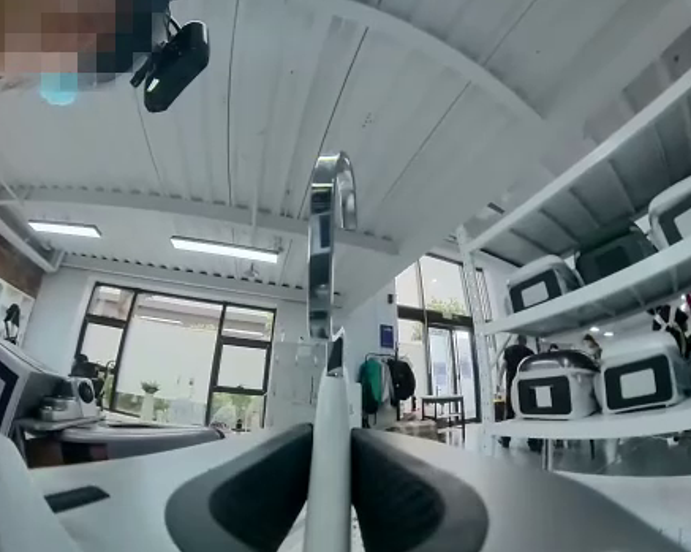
(1) Give me the depth of the point at column 470, row 355. (in m) A rough figure will do.
Solution: 4.3 m
(2) Give me the depth of the point at column 361, row 136. (in m) A rough figure will do.
Solution: 1.6 m
(3) Give me the depth of the point at column 419, row 238. (in m) A rough figure will do.
Solution: 2.4 m
(4) Give me the depth of the point at column 460, row 120. (in m) A rough figure will do.
Solution: 1.4 m
(5) Give me the depth of the point at column 291, row 225. (in m) A rough figure will do.
Solution: 2.3 m
(6) Give me the depth of the point at column 204, row 294. (in m) A rough figure will do.
Solution: 3.4 m
(7) camera to the point at column 359, row 244 distance pls
(in m) A rough figure will do.
Solution: 2.5 m
(8) Quick check: how far is the point at column 361, row 136 from the point at column 291, row 225, in m? A rough figure will do.
Solution: 1.1 m
